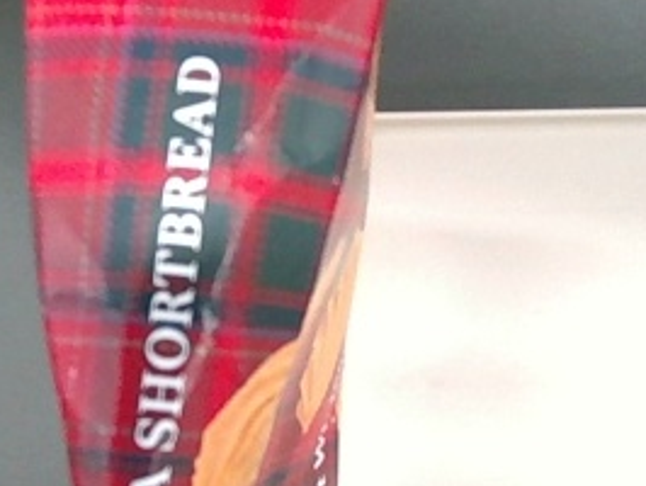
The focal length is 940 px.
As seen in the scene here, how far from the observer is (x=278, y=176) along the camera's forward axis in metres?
0.10

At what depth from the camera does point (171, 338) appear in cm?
9.7

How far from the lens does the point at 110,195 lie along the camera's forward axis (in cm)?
9.9

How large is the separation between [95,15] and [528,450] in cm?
40.9

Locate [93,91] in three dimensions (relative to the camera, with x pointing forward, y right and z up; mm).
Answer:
(102, -25, 16)

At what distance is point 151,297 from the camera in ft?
0.32

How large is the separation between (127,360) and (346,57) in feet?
0.13

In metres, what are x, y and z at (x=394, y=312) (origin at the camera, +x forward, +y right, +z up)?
(0.454, 0.034, -0.034)

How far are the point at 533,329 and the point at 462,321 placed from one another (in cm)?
3.7

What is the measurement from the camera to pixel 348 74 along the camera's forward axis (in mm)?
105

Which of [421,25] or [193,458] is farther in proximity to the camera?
[421,25]

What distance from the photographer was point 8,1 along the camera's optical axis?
415 millimetres

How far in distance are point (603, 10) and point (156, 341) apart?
42.5 cm

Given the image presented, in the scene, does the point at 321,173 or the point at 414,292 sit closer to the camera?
the point at 321,173

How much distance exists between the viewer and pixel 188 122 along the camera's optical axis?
0.333ft

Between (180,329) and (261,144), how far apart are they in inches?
0.85

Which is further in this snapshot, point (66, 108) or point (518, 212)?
point (518, 212)

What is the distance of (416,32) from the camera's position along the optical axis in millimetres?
453

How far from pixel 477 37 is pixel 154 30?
1.232 ft

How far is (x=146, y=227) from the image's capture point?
0.10 m

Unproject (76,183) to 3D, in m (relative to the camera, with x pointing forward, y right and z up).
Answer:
(0.100, -0.026, 0.006)
